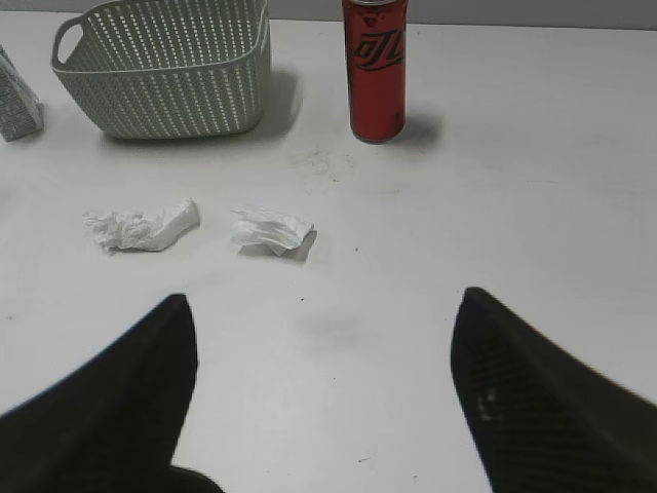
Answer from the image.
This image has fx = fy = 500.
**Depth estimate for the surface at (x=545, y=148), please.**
0.485 meters

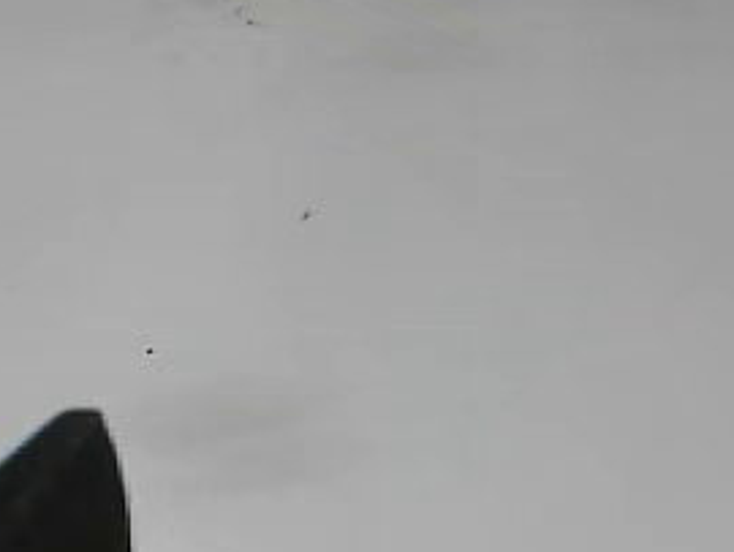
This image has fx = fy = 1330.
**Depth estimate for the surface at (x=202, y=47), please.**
0.457 meters

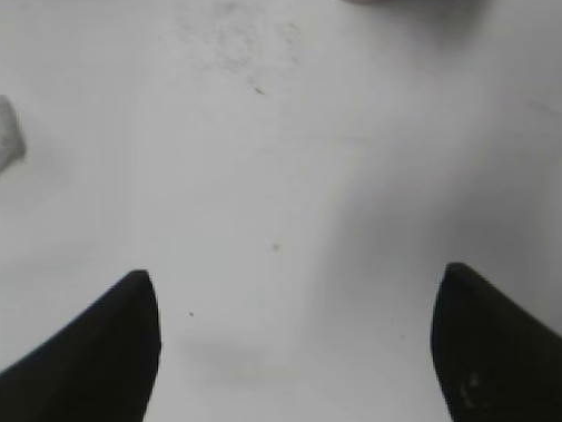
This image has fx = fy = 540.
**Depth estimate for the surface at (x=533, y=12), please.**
0.261 meters

